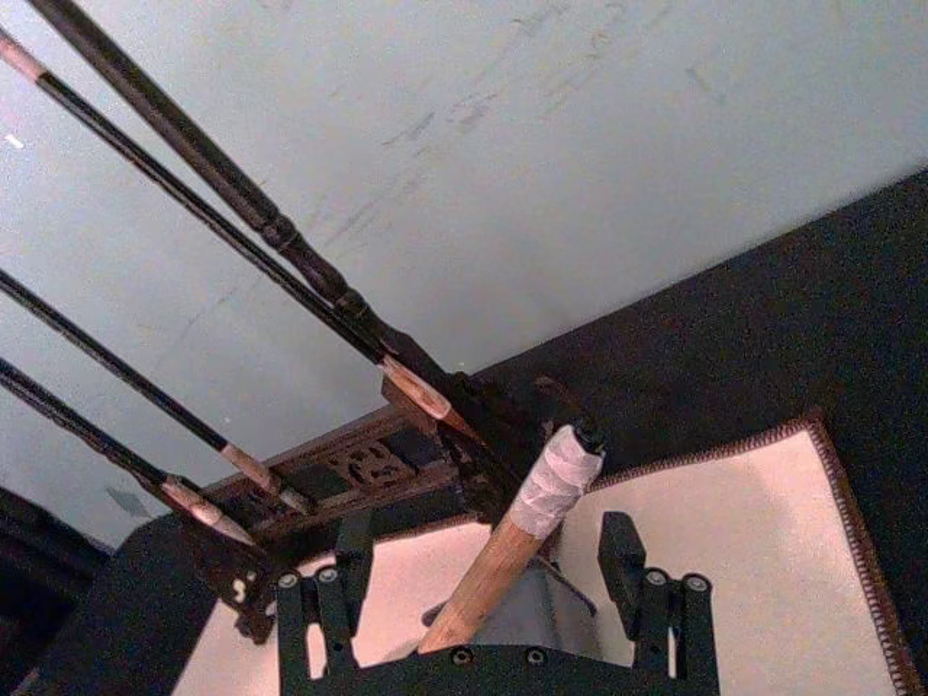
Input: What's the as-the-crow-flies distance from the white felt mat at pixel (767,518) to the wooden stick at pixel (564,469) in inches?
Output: Close to 5.4 in.
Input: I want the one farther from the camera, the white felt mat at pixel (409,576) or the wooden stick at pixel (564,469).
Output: The white felt mat lies farther out.
